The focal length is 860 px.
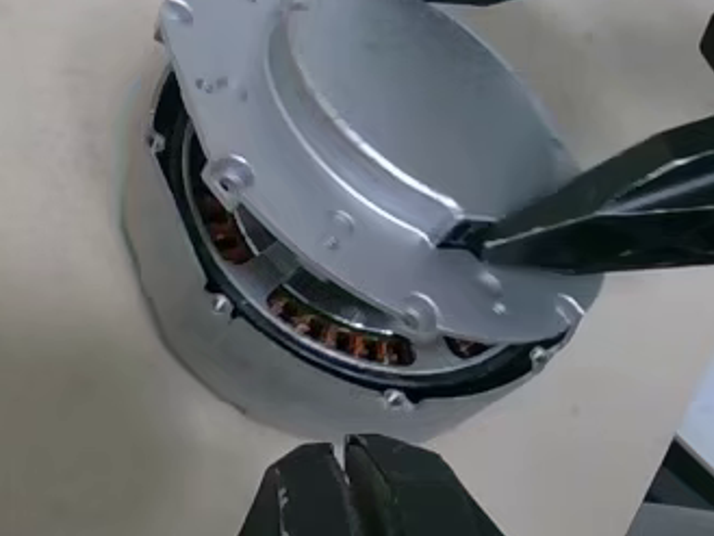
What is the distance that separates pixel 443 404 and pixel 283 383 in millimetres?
28

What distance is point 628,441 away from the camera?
196 millimetres

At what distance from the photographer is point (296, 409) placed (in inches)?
5.92

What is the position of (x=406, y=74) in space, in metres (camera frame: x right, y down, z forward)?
(0.008, -0.032, 0.151)

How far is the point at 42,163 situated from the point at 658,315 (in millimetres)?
152

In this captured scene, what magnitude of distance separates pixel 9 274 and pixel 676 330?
0.162 metres

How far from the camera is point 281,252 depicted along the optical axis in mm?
139

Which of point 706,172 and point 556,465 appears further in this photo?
point 556,465

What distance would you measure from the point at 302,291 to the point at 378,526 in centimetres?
6.8

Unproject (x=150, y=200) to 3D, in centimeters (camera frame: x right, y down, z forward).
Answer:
(-3.6, -1.2, 15.0)

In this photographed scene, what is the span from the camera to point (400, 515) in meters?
0.075

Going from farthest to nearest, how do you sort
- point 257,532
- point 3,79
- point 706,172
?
point 3,79, point 706,172, point 257,532

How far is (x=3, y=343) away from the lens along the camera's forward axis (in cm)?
13.5

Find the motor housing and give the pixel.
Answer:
[205, 335]

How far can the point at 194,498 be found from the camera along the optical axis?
140 mm

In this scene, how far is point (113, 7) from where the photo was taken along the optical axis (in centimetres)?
18.4

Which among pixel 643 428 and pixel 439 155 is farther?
pixel 643 428

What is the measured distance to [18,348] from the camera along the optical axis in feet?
0.447
